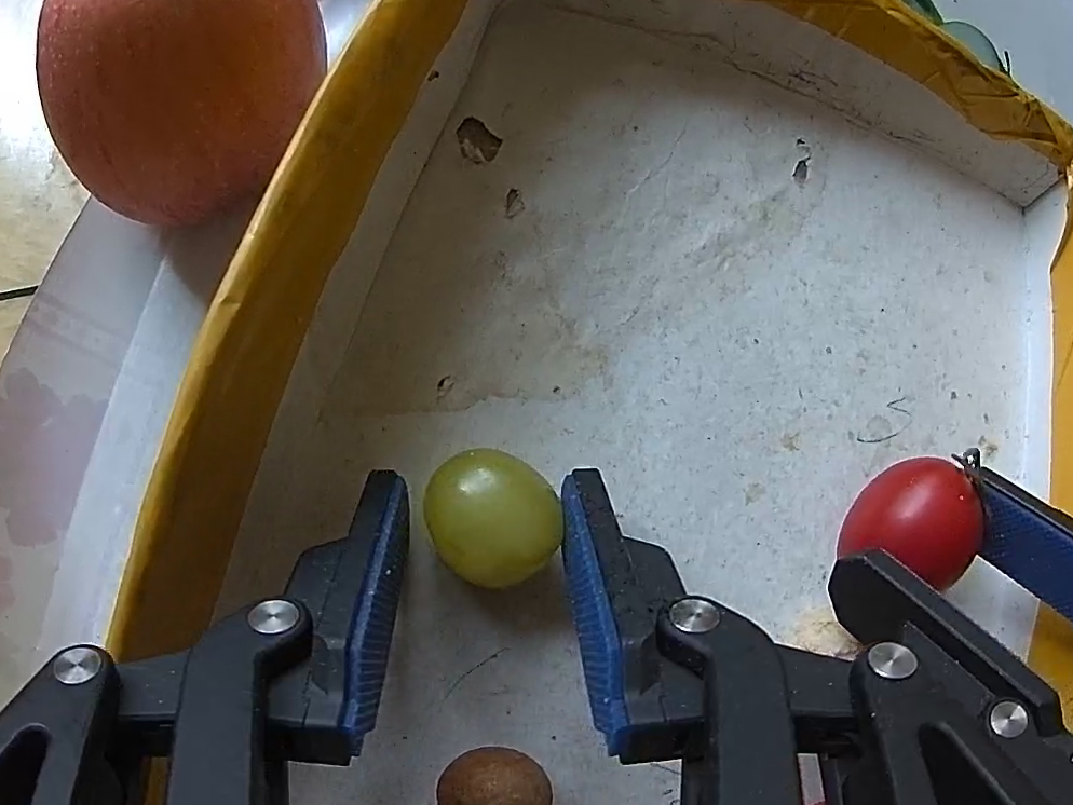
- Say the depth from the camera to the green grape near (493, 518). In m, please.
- 0.112 metres
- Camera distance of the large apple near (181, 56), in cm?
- 10.9 centimetres
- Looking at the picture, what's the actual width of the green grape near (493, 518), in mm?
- 26 millimetres
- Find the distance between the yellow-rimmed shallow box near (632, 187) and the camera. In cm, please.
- 15.4 centimetres
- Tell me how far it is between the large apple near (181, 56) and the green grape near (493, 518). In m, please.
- 0.102 metres
